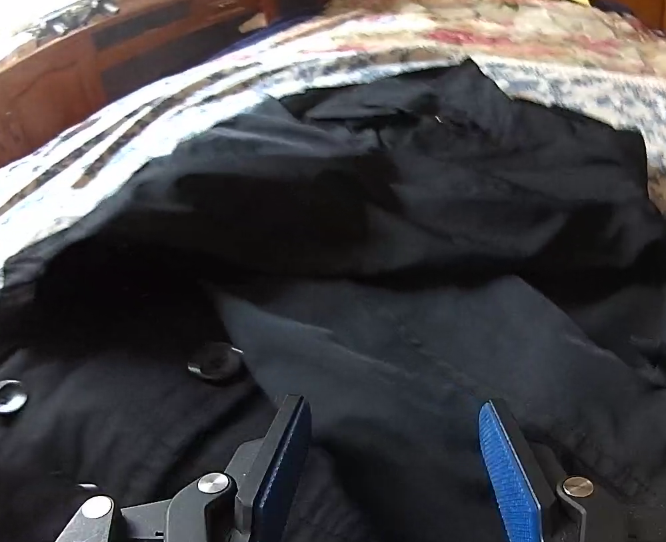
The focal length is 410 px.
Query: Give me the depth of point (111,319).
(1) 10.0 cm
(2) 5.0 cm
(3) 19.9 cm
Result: 3
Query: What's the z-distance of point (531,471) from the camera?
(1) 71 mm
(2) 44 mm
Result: 1
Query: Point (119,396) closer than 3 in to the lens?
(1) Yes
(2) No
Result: 2
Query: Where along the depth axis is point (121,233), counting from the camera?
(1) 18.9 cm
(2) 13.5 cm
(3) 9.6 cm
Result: 1
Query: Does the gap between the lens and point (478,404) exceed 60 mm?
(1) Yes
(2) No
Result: 1
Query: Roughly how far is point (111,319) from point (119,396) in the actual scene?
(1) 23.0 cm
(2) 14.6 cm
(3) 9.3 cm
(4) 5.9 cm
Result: 4
